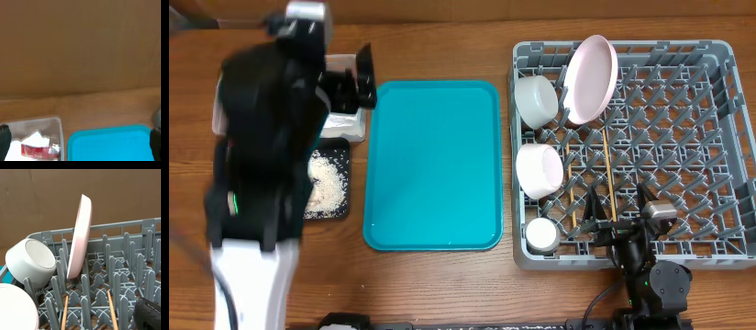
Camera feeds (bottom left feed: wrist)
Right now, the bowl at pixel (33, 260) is 22.9 cm from the gripper tips.
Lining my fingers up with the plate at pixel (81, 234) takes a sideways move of 3.8 cm to the right.
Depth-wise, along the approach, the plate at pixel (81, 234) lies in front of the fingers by 18.1 cm.
